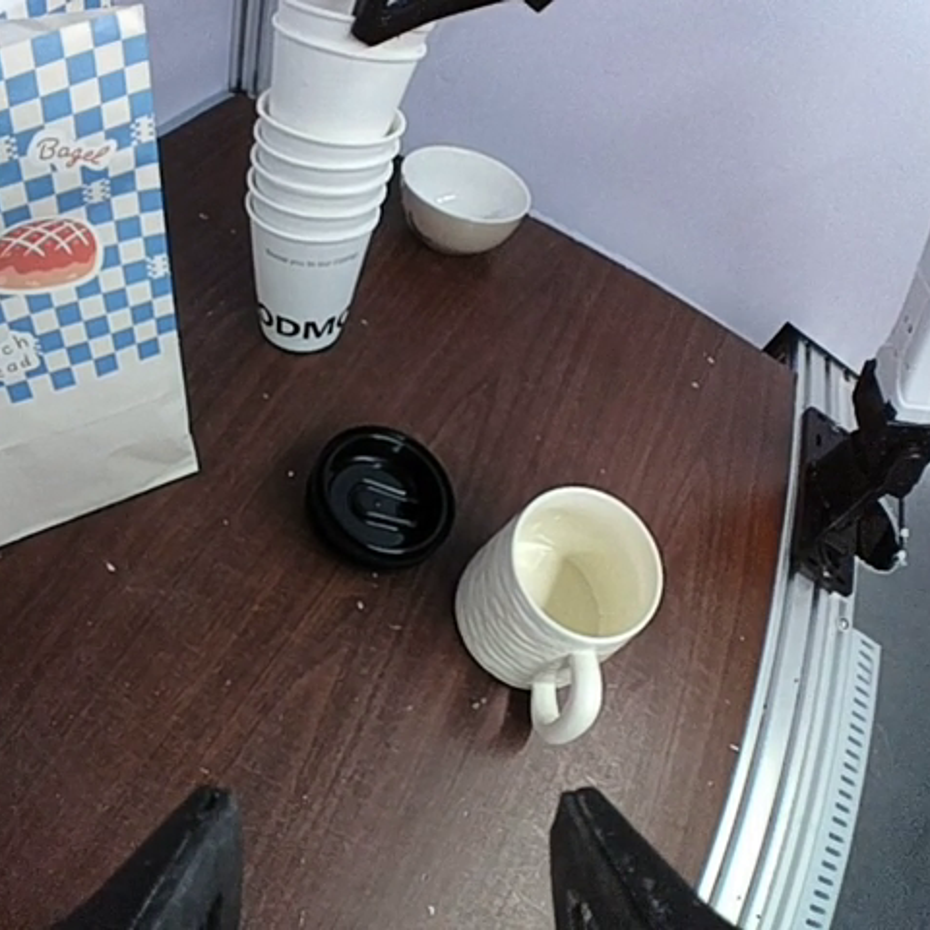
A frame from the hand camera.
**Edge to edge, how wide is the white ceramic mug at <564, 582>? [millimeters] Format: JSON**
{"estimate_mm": 120}

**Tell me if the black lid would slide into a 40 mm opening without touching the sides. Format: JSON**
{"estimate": false}

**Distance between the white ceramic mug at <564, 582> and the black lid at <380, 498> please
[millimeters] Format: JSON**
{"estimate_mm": 130}

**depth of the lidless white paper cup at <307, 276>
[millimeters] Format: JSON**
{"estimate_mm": 400}

